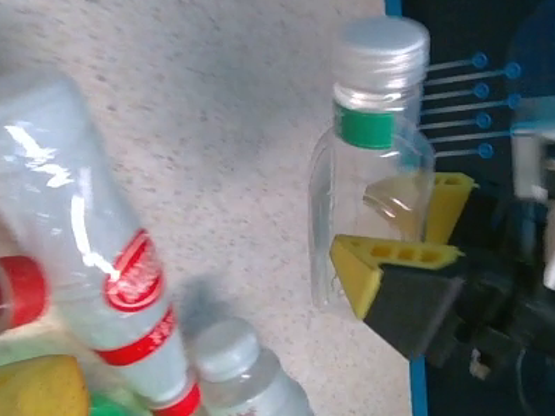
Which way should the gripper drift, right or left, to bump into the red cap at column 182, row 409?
left

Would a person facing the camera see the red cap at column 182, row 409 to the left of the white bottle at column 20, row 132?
yes

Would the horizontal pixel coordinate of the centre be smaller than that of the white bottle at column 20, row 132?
no

